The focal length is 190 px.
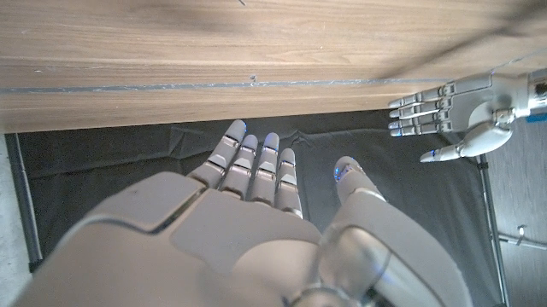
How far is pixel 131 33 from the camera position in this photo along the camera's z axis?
0.197 metres

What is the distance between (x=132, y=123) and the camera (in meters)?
0.474

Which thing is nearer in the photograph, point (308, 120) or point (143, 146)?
point (143, 146)

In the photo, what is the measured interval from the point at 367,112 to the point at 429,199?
41.2cm

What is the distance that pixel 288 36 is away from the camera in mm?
234

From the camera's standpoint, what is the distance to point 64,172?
17.60 inches

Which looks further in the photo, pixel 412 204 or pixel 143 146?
pixel 412 204

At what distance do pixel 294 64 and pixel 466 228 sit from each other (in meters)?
0.988

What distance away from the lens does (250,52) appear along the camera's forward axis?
0.258 m

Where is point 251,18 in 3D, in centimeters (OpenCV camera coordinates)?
(-2.6, -13.7, 19.8)

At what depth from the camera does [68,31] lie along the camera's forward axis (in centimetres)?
18.4

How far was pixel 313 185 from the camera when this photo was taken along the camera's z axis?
672mm

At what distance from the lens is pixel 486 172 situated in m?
0.800

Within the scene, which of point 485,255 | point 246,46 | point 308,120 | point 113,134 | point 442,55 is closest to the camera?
point 246,46

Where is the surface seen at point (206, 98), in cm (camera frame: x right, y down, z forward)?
(-14.5, -11.8, 39.0)

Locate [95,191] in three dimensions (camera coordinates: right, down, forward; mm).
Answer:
(-448, 71, 468)

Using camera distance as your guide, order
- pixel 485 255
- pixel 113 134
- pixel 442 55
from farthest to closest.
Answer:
pixel 485 255
pixel 113 134
pixel 442 55

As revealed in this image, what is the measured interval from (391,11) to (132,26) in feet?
0.908

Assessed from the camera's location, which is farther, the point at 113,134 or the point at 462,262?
the point at 462,262

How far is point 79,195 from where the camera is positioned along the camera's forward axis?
1.507ft

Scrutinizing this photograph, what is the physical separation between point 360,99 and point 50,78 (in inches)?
24.86

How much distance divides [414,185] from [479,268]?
45.4cm

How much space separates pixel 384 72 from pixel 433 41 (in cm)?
9.6
